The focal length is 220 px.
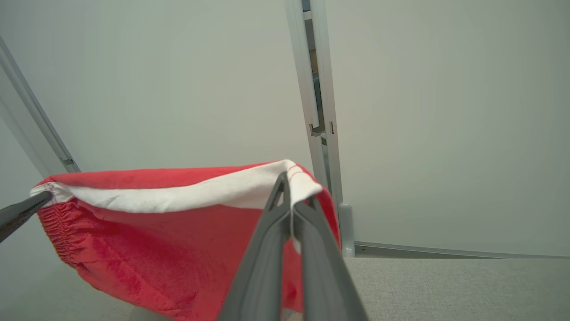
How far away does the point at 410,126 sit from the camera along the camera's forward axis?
1.750 ft

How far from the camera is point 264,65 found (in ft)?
1.736

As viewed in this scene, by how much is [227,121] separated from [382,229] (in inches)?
22.28

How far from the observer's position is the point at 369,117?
547mm

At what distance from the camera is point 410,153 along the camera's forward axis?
0.562m

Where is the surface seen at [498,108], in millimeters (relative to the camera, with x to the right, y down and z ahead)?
(466, -113, 471)

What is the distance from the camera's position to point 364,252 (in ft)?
2.382

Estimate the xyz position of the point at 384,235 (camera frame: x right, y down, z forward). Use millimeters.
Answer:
(310, 236, 690)

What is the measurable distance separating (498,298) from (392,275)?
0.133 meters

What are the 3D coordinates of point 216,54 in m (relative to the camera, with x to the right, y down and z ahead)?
(-0.167, -0.256, 0.533)

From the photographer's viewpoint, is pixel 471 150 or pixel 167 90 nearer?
pixel 471 150

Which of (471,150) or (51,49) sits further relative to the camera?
(51,49)

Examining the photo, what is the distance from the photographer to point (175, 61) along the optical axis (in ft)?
1.839

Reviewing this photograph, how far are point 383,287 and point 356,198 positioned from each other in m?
0.347

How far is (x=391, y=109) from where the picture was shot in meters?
0.527

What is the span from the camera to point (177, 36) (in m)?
0.529

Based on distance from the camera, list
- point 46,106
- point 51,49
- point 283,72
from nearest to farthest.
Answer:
point 283,72 < point 51,49 < point 46,106

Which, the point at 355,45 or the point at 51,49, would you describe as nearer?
the point at 355,45

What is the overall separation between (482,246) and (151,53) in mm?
1060

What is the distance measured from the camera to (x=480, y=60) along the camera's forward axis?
0.443 m

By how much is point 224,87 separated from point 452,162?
0.607 meters

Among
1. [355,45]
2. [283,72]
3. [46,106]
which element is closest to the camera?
[355,45]

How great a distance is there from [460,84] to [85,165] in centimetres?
120.3
